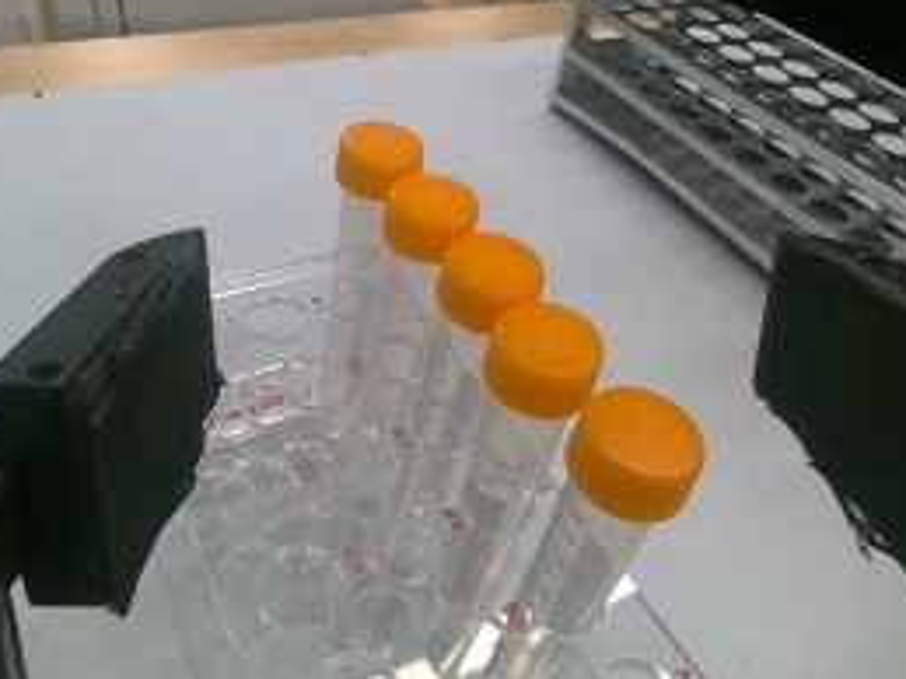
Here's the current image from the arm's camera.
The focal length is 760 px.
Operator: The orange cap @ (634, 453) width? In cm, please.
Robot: 1.9 centimeters
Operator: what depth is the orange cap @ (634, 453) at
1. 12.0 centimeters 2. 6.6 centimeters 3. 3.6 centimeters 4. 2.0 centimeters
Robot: 1. 12.0 centimeters
